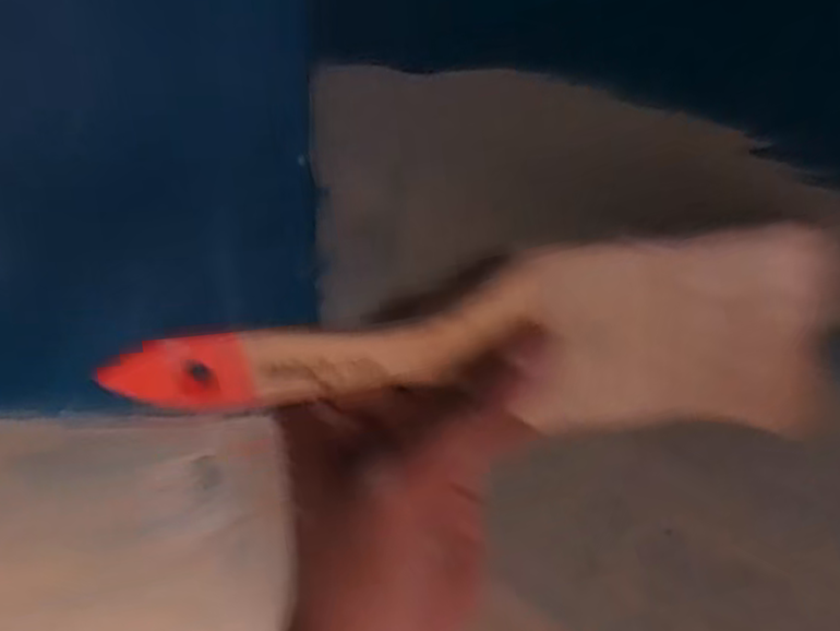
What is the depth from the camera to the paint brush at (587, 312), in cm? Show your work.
Edges: (96, 376), (817, 372)
Physical size parallel to the image plane ≈ 21.6 cm
Size in pixels = √((817 − 96)² + (376 − 372)²) = 721 px
Focal length ≈ 810 px
Depth = focal length × physical size / size in pixels = 810 × 21.6 / 721 = 24.3 cm
